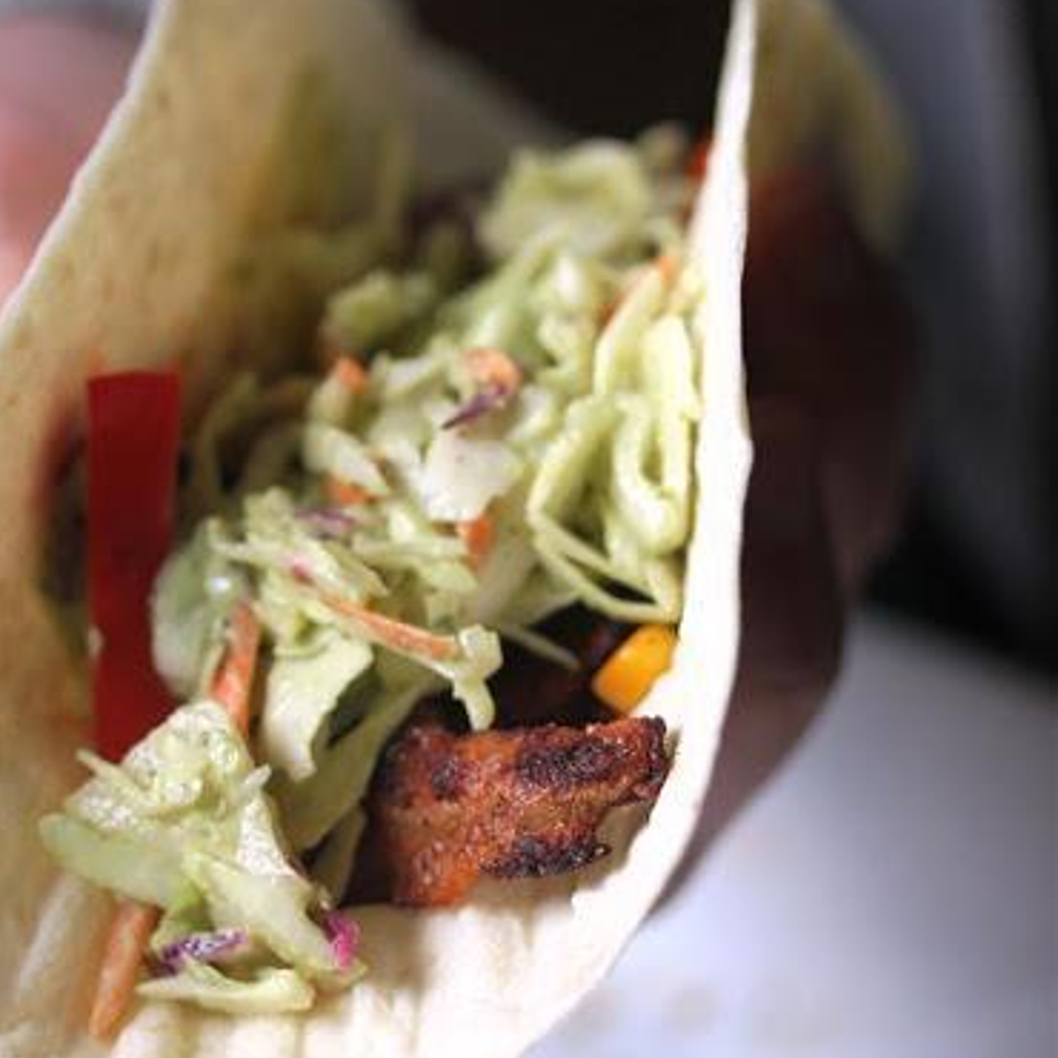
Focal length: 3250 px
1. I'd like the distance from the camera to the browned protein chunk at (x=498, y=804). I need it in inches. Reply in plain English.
The browned protein chunk at (x=498, y=804) is at a depth of 12.9 inches.
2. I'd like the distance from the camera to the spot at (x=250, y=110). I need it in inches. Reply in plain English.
The spot at (x=250, y=110) is at a depth of 15.7 inches.
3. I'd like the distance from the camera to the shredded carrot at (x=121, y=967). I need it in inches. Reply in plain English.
The shredded carrot at (x=121, y=967) is at a depth of 13.3 inches.
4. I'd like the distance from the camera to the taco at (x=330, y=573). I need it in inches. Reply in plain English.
The taco at (x=330, y=573) is at a depth of 13.3 inches.
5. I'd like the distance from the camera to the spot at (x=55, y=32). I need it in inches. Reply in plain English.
The spot at (x=55, y=32) is at a depth of 18.6 inches.
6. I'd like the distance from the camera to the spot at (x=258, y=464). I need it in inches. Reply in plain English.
The spot at (x=258, y=464) is at a depth of 14.4 inches.
